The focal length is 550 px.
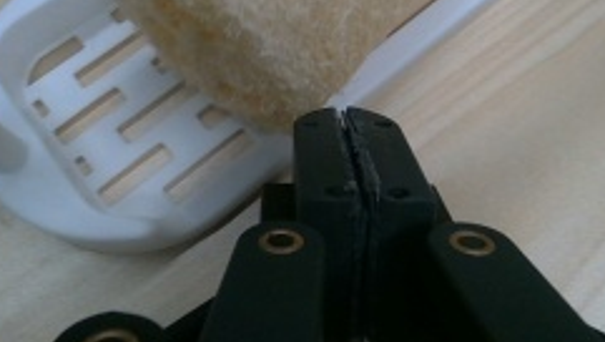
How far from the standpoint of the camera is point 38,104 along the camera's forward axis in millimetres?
124

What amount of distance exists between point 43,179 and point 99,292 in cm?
2.7

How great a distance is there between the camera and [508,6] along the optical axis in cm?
13.9

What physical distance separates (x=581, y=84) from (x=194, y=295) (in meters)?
0.10

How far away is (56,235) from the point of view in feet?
0.34

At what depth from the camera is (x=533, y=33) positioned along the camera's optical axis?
0.448 ft

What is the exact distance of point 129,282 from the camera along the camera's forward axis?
11.6cm

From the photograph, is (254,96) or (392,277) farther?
(254,96)

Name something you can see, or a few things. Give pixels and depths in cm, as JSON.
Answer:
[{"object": "tray", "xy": [31, 51], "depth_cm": 12.3}]

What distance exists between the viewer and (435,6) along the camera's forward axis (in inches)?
5.23

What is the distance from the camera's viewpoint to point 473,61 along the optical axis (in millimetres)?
134

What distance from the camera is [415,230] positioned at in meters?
0.08

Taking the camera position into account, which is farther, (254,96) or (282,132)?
(282,132)

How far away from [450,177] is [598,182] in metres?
0.03

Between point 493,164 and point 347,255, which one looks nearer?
point 347,255

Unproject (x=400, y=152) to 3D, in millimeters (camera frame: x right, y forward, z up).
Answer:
(15, 87, 3)

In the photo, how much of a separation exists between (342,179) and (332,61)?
0.03m

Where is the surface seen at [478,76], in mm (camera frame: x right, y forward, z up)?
(43, 133, 23)
